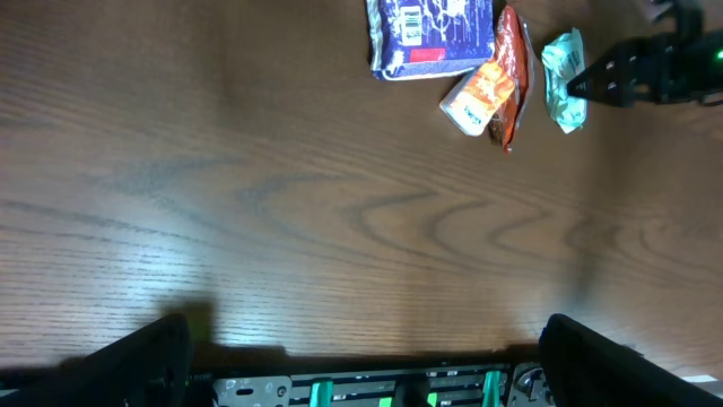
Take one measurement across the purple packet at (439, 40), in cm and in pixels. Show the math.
True span ≈ 12.5 cm
Endpoints: (372, 40), (494, 40)
Apparent span = 494 − 372 = 122 px
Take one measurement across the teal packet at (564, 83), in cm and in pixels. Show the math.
True span ≈ 12.3 cm
Endpoints: (561, 36), (568, 132)
Apparent span = √((568 − 561)² + (132 − 36)²) = 96 px
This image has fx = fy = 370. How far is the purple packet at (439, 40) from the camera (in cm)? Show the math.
Depth = focal length × true span ÷ apparent span = 370 × 12.5 ÷ 122 = 37.9 cm
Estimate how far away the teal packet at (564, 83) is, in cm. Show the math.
Depth = focal length × true span ÷ apparent span = 370 × 12.3 ÷ 96 = 47.4 cm
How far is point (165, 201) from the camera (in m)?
0.32
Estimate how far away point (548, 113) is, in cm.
49.7
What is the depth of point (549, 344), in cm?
9.1
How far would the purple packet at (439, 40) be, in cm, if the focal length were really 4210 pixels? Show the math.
Depth = focal length × true span ÷ apparent span = 4210 × 12.5 ÷ 122 = 431.4 cm
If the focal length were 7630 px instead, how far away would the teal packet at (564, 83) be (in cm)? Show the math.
Depth = focal length × true span ÷ apparent span = 7630 × 12.3 ÷ 96 = 977.6 cm
